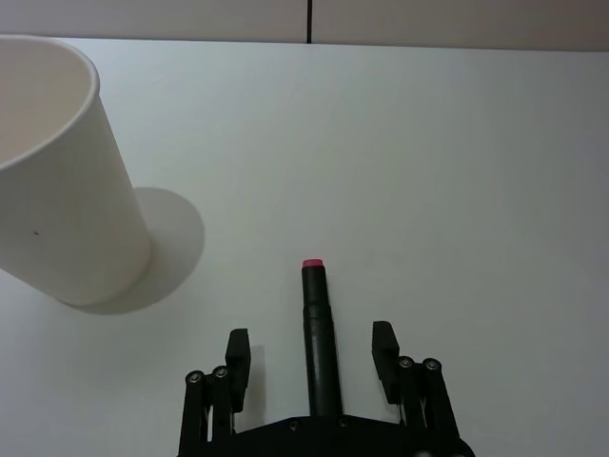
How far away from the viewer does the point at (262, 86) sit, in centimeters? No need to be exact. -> 34 centimeters from the camera.
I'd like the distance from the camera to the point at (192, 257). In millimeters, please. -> I'd say 235 millimeters.
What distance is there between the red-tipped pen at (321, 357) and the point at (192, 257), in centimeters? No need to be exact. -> Approximately 10 centimeters.
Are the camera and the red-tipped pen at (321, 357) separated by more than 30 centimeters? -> Nope.
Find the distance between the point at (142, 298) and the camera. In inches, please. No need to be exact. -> Looks like 9 inches.
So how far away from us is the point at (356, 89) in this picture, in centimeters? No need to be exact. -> 34 centimeters.
